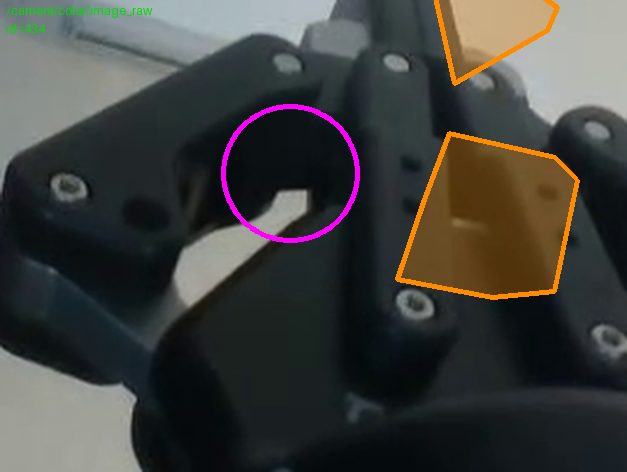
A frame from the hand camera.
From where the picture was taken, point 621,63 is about 0.399 metres away.
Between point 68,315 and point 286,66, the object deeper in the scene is point 286,66.
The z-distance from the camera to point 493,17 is 0.386 metres.
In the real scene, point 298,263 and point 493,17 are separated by 0.242 metres, point to point.
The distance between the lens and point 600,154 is 0.191 metres.
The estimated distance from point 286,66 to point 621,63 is 0.224 metres.
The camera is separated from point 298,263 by 0.158 metres.
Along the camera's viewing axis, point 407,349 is 0.142 metres out.
